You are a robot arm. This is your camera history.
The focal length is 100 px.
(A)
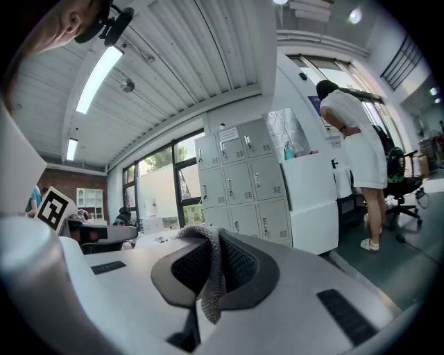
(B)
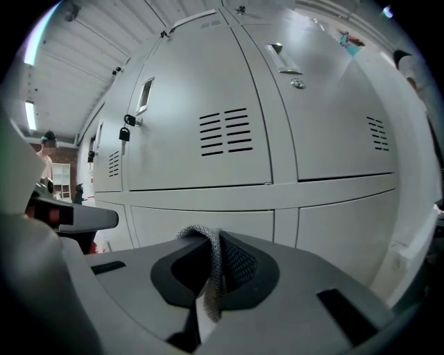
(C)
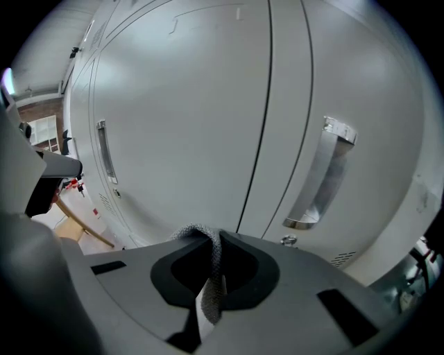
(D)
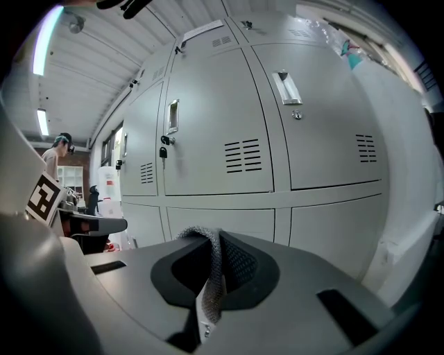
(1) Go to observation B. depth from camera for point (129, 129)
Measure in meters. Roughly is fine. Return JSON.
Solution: {"result_m": 0.2}
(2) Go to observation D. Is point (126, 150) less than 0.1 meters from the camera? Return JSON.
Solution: {"result": false}
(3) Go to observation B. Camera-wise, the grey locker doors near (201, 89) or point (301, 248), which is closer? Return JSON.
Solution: {"result": "point (301, 248)"}
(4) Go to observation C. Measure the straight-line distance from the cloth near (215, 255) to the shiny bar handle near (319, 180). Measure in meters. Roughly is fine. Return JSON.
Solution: {"result_m": 0.1}
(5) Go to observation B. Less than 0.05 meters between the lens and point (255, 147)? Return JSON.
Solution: {"result": false}
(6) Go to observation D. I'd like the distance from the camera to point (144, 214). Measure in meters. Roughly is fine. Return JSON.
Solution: {"result_m": 0.3}
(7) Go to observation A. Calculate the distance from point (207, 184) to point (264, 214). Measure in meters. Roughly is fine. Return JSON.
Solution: {"result_m": 0.7}
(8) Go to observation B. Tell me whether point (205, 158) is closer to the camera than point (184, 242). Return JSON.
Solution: {"result": false}
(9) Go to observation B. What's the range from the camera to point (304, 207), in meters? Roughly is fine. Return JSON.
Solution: {"result_m": 0.1}
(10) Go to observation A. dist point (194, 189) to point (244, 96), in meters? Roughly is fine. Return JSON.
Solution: {"result_m": 2.1}
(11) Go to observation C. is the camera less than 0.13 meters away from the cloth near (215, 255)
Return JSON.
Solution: {"result": true}
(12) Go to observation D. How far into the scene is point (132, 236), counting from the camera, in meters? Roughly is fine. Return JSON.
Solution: {"result_m": 0.3}
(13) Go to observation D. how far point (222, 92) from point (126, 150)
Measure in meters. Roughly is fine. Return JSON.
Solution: {"result_m": 0.4}
